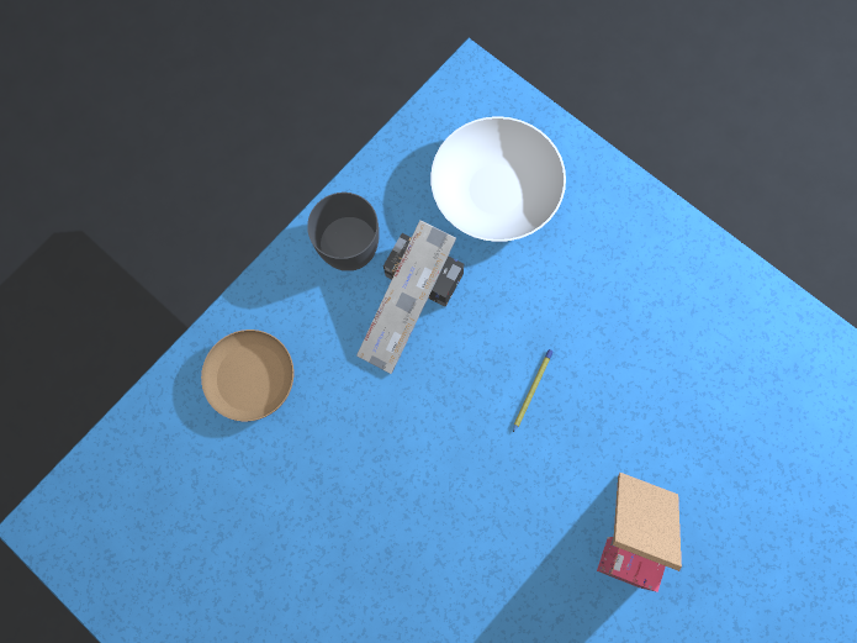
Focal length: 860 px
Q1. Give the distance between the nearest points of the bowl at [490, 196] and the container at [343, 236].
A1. 8.7 centimeters

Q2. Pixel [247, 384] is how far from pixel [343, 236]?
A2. 25.3 centimeters

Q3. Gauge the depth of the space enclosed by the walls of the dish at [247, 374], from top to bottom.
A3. 2.0 centimeters

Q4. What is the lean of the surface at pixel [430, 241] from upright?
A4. 67 deg

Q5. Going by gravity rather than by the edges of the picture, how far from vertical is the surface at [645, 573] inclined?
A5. 90 deg

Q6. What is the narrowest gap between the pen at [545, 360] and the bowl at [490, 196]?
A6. 15.9 centimeters

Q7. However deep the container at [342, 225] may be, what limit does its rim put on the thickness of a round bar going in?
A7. 9.4 centimeters

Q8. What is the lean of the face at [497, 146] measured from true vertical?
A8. 57 deg

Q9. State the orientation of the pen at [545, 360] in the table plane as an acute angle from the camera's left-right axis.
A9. 64 deg

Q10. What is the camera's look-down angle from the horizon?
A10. 76 deg

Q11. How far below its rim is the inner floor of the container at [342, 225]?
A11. 7.4 centimeters

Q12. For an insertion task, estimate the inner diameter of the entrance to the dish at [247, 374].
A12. 12.5 centimeters

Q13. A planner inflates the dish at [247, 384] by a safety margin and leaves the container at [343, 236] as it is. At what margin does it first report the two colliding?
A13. 12.7 centimeters

